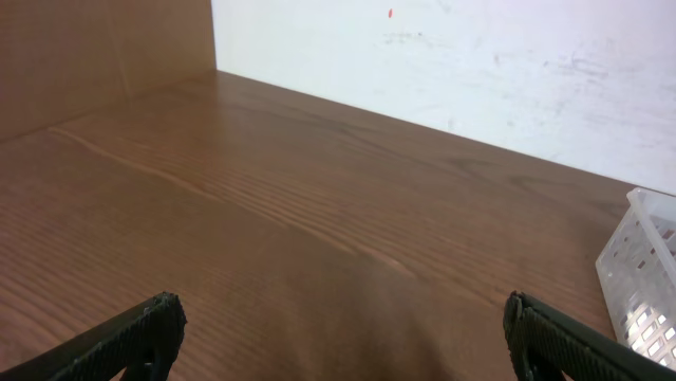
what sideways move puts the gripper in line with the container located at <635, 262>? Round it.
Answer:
0.25 m right
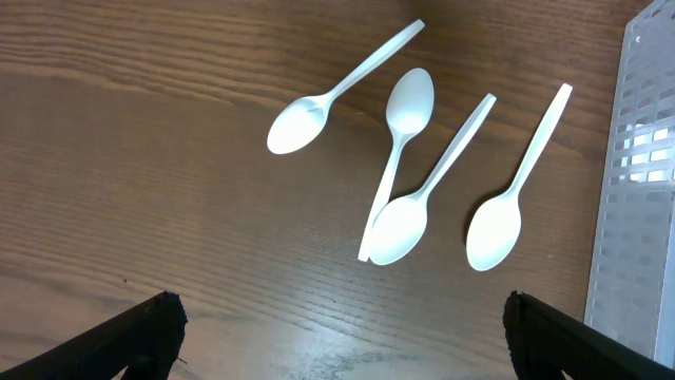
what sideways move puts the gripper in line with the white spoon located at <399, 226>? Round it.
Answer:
0.05 m right
